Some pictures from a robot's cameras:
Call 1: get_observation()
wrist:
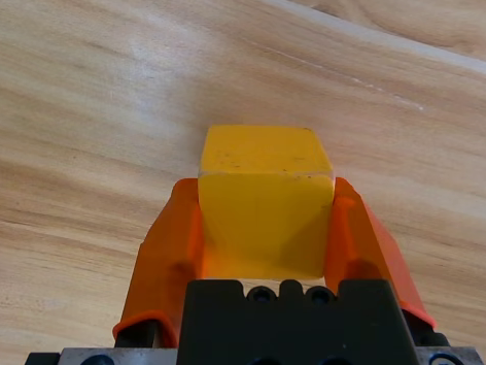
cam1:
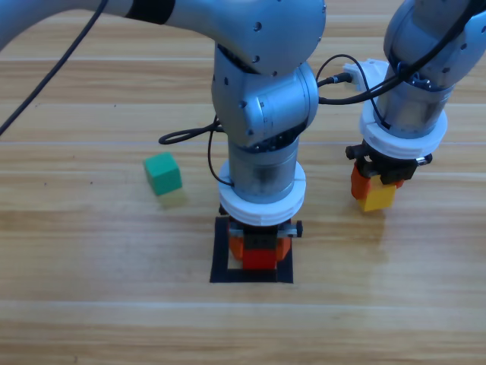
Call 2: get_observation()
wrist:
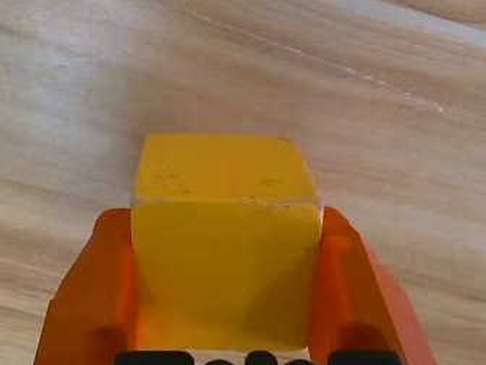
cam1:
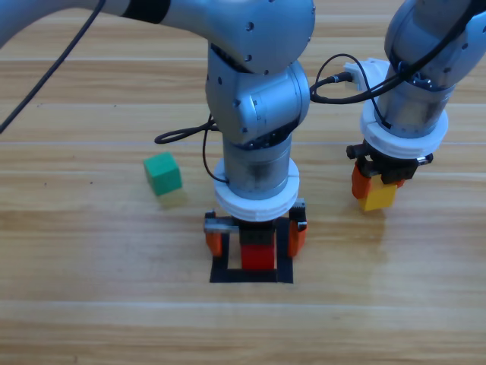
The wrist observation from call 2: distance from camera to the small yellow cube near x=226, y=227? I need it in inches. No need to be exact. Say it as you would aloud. five inches
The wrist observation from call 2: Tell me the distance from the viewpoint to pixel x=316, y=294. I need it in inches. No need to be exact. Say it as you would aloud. five inches
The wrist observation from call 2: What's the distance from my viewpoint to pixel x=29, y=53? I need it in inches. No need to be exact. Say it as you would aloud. six inches
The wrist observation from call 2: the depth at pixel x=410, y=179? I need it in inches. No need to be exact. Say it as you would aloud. seven inches
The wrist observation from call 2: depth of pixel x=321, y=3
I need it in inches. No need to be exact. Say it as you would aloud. six inches
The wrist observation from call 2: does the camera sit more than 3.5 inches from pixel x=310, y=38 yes
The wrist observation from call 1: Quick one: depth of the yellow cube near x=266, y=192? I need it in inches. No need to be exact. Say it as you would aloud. five inches
